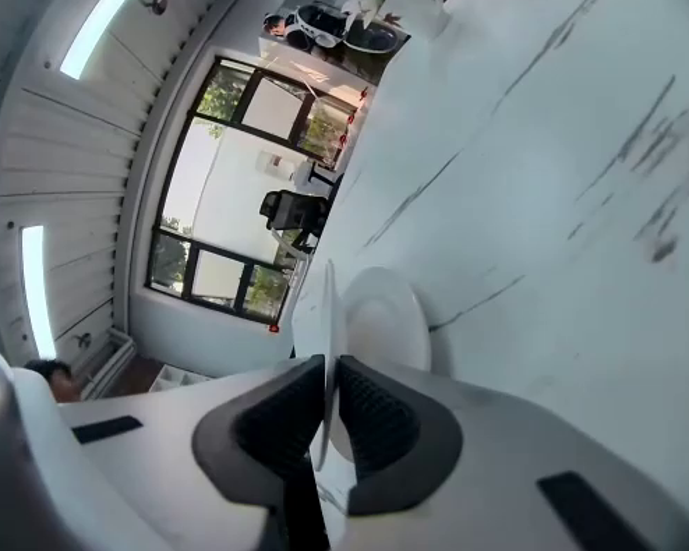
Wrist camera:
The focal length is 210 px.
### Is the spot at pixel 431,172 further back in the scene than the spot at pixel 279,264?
no

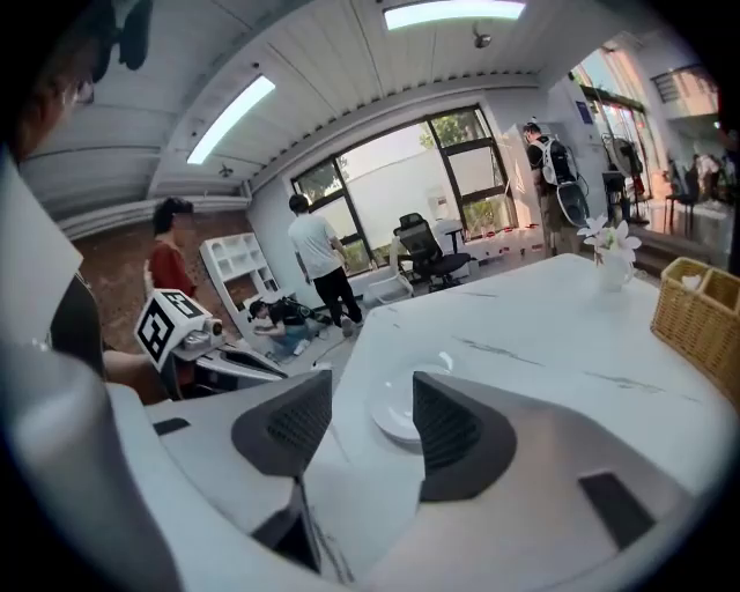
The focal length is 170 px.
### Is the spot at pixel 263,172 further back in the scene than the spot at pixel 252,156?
yes

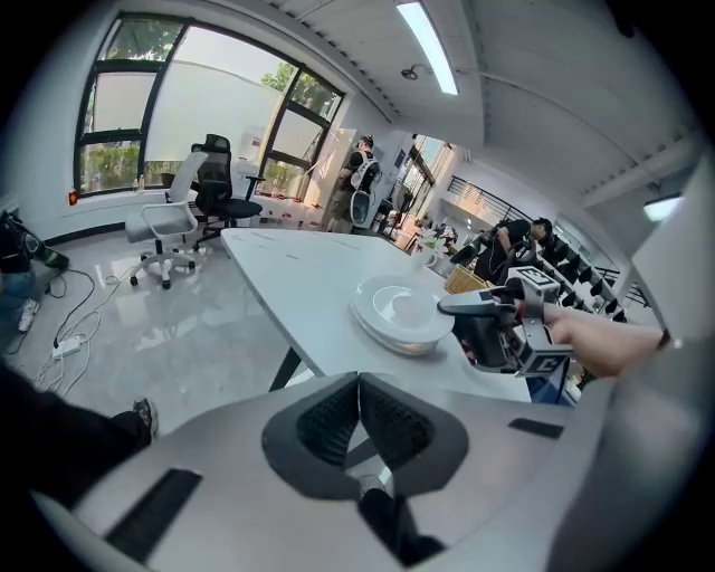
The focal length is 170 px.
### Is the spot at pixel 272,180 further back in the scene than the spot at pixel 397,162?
no

